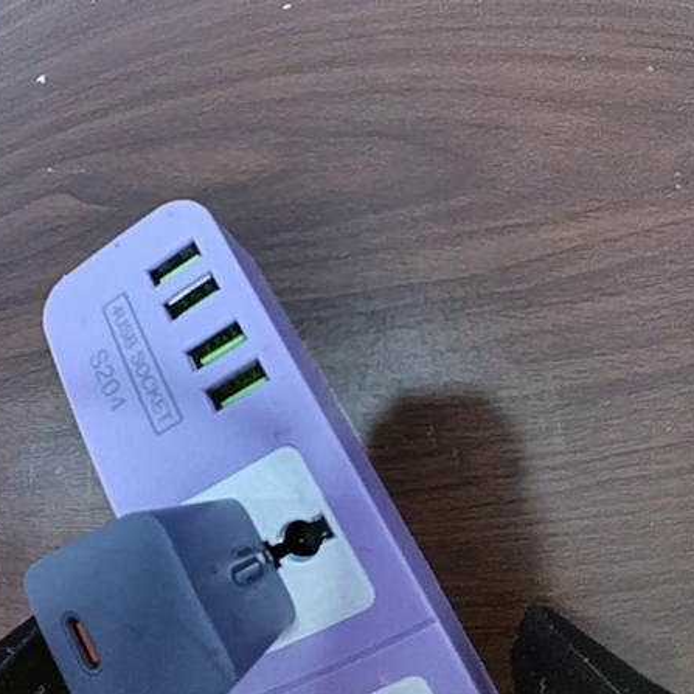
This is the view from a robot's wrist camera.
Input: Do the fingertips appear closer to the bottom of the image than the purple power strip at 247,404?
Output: Yes.
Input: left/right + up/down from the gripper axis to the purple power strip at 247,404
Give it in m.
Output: left 0.009; up 0.042
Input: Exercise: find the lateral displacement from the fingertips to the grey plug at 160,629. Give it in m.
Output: left 0.017
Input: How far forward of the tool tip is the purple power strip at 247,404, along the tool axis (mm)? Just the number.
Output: 25
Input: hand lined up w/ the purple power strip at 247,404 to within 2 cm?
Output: No.
